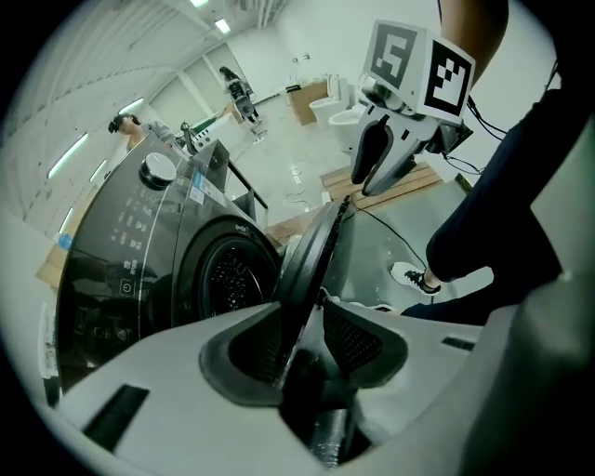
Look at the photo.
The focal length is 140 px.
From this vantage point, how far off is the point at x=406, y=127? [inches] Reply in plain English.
That's 3.8 inches.
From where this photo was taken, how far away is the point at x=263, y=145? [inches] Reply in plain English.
It's about 86.3 inches away.
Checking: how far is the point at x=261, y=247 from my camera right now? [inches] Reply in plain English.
19.5 inches, roughly.
